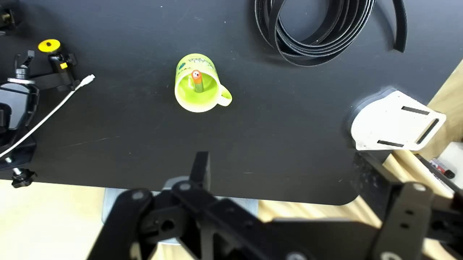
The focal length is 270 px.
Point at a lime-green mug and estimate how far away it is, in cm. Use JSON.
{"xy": [196, 102], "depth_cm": 53.6}
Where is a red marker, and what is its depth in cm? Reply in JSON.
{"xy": [196, 75], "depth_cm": 45.3}
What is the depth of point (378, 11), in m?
0.556
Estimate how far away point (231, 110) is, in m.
0.636
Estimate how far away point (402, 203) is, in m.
0.096
